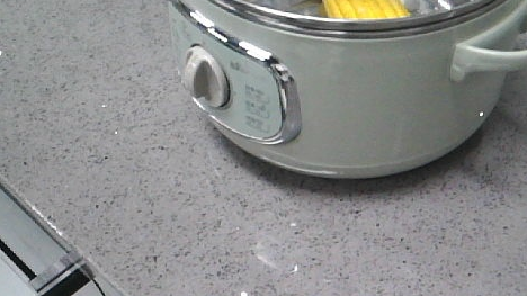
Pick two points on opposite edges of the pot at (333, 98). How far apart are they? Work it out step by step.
Physical size: about 20.3 cm
Edge pixels: (179, 70), (512, 70)
Size in pixels = 512 - 179 = 333 px
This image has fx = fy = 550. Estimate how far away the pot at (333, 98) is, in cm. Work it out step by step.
Depth = focal length * physical size / size in pixels = 550 * 20.3 / 333 = 33.5 cm
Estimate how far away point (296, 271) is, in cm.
36.7
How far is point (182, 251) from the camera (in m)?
0.375
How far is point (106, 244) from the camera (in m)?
0.378
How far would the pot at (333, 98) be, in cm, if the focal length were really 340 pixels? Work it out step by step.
Depth = focal length * physical size / size in pixels = 340 * 20.3 / 333 = 20.7 cm
